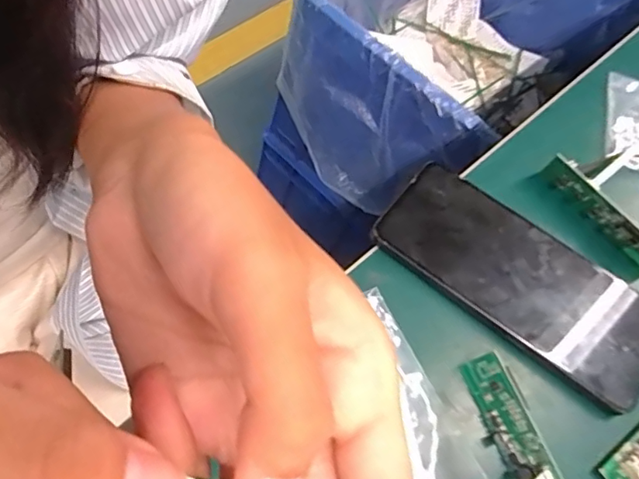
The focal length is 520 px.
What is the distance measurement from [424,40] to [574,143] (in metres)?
0.496

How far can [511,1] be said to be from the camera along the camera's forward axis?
857mm

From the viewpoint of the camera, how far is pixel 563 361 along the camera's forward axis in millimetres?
296

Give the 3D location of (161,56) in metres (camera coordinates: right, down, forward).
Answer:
(-0.086, -0.098, 0.271)

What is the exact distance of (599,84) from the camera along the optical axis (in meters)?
0.409

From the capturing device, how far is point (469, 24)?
88.0 centimetres

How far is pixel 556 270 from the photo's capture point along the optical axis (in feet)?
1.051

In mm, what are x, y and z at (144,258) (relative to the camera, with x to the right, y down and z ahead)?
(-47, 5, 132)

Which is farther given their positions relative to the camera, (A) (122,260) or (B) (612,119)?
(B) (612,119)

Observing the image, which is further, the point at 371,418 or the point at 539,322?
the point at 539,322

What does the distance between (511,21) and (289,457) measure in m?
0.905

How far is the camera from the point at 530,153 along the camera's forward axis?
1.207ft

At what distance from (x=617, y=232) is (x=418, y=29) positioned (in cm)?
61.4

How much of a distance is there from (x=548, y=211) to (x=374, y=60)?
0.324 meters

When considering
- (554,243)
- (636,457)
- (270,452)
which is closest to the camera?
(270,452)

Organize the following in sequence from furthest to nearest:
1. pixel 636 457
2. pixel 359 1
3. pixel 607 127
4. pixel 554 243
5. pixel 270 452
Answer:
pixel 359 1 > pixel 607 127 > pixel 554 243 > pixel 636 457 > pixel 270 452

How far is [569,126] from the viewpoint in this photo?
1.263 ft

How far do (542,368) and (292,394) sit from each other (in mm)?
236

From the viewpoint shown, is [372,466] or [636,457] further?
[636,457]

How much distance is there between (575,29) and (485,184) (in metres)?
0.599

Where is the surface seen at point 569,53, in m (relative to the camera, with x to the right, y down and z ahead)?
(0.347, -0.268, 0.836)

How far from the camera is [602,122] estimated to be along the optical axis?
392 mm

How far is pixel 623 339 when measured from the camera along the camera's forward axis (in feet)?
1.013
